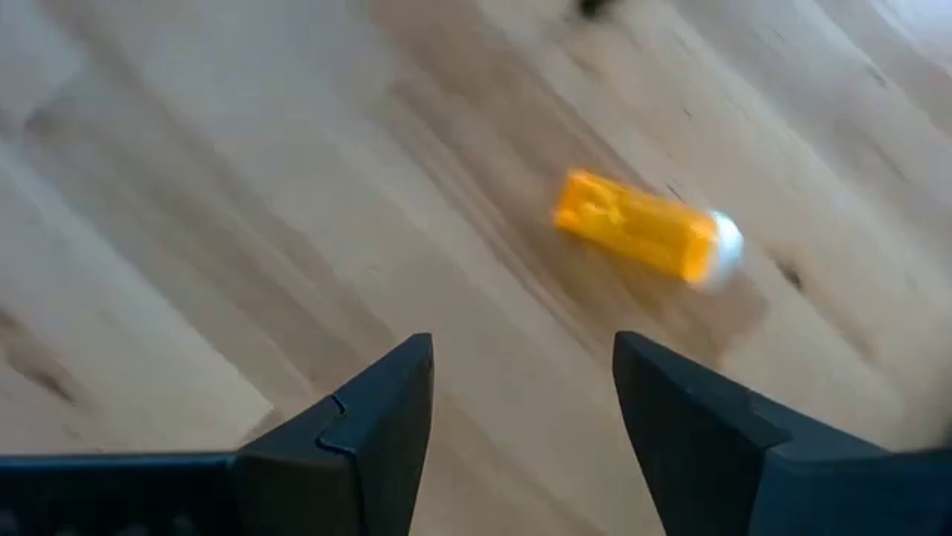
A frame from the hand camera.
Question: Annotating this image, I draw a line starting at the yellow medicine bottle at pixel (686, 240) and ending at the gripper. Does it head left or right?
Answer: left

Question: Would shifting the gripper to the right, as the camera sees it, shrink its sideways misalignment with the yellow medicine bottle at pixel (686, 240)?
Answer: yes

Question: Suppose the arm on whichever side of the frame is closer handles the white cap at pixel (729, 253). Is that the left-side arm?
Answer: no

